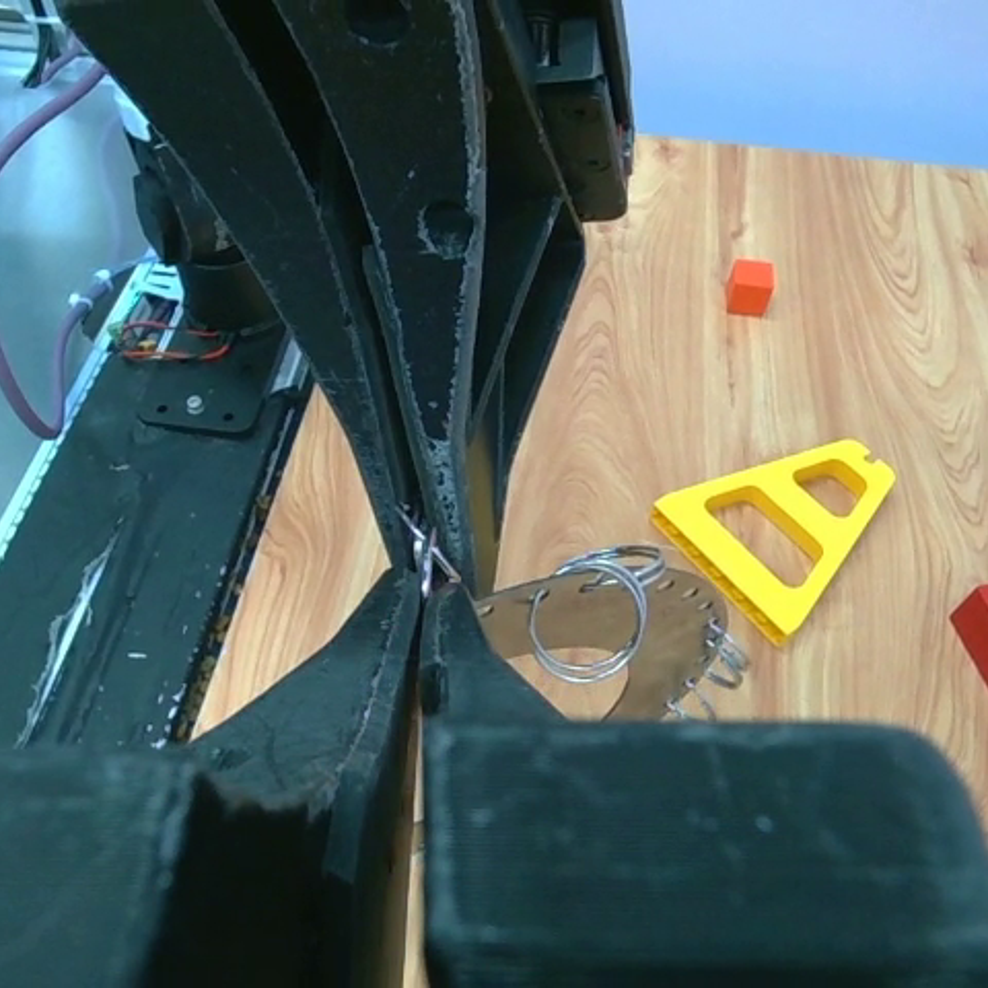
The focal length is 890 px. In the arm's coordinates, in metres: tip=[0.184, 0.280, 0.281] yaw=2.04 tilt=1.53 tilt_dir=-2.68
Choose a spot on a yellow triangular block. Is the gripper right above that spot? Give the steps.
Yellow triangular block: pixel (774, 602)
Going straight down, the gripper lands at: (418, 926)
Error right in the image ≈ 0.171 m
Error up in the image ≈ 0.144 m
Image right, in the arm's axes = (cos(yaw), sin(yaw)) = (cos(2.04), sin(2.04)) = (-0.452, 0.892)
Image up, in the arm's axes = (-sin(yaw), cos(yaw)) = (-0.892, -0.452)
Move = error right * image right + error up * image up = 0.171 * (-0.452, 0.892) + 0.144 * (-0.892, -0.452) = (-0.206, 0.087) m
Target = tip + move = (0.184, 0.280) + (-0.206, 0.087) = (-0.022, 0.367) m
Distance to move = sqrt((-0.206)^2 + 0.087^2) = 0.224 m
Lined up (within 0.02 m)? 0.224 >= 0.02, so no
